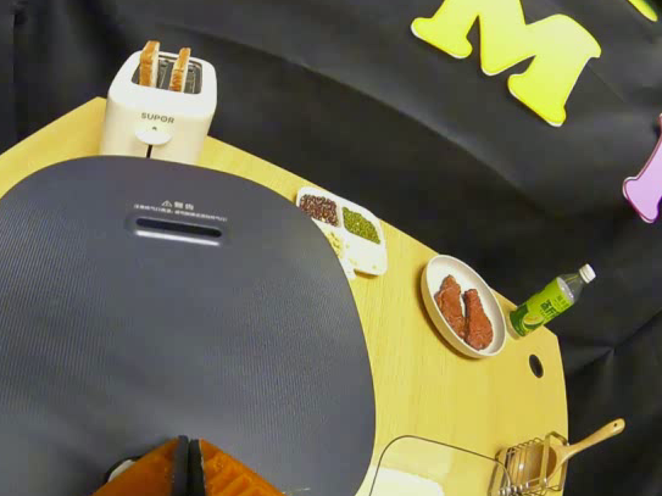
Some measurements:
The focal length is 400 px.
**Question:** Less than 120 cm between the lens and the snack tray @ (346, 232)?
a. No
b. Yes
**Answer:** b.

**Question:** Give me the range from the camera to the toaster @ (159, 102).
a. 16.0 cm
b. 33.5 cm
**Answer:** b.

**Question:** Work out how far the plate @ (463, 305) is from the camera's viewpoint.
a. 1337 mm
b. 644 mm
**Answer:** b.

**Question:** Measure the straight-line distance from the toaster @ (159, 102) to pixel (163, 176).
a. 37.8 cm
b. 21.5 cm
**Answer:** b.

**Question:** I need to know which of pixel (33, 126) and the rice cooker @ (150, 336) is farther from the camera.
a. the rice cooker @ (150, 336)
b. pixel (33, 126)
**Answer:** b.

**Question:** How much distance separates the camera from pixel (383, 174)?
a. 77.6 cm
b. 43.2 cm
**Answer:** a.

